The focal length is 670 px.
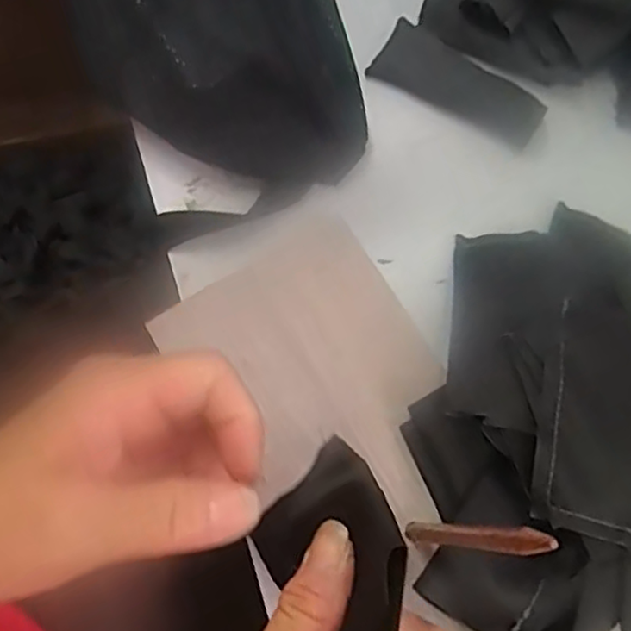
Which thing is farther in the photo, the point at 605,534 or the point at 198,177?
the point at 198,177

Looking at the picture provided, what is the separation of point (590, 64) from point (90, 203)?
658 mm

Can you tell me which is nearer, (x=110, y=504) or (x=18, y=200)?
(x=110, y=504)

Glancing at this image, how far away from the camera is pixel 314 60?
36.8 cm

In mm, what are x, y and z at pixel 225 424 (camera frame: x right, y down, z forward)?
(-29, 35, 214)

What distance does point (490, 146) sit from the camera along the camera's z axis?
15.99 inches

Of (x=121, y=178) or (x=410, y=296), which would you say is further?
(x=121, y=178)

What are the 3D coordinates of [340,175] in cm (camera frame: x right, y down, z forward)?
(1.5, -8.1, 39.1)

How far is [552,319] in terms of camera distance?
0.33m

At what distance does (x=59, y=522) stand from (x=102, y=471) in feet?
0.07

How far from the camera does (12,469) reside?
184mm

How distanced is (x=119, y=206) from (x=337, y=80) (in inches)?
22.69

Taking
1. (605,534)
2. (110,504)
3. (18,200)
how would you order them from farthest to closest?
(18,200), (605,534), (110,504)

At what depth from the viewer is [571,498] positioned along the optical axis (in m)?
0.29

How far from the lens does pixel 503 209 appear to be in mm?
391

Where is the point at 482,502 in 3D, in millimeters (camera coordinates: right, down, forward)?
(77, 87, 312)

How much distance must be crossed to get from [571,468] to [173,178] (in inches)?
10.11

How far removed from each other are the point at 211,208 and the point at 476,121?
17.0 cm

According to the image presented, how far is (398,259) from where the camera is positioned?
37.8cm

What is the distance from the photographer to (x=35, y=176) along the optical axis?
86.4cm

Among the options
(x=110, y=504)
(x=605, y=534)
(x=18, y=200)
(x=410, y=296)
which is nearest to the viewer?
(x=110, y=504)

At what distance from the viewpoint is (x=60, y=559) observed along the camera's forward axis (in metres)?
0.18

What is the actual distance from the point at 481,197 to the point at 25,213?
2.192 ft
